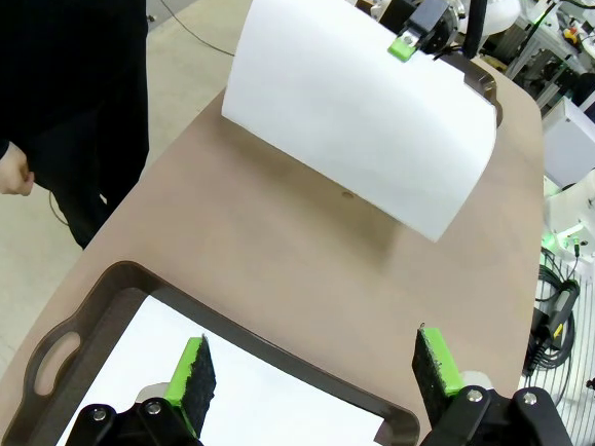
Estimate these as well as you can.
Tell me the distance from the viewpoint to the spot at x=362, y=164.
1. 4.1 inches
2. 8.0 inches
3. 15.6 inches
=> 3
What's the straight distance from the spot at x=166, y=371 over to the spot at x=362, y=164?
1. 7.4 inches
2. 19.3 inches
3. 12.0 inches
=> 3
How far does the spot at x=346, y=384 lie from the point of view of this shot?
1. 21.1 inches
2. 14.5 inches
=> 2
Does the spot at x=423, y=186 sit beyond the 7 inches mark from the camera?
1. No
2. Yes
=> 2
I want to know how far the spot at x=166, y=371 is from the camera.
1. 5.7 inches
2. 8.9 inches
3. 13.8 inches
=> 3
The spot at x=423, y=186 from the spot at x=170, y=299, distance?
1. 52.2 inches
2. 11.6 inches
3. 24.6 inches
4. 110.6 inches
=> 2
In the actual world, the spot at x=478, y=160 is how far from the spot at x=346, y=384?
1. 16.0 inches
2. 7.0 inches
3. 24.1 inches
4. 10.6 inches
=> 4
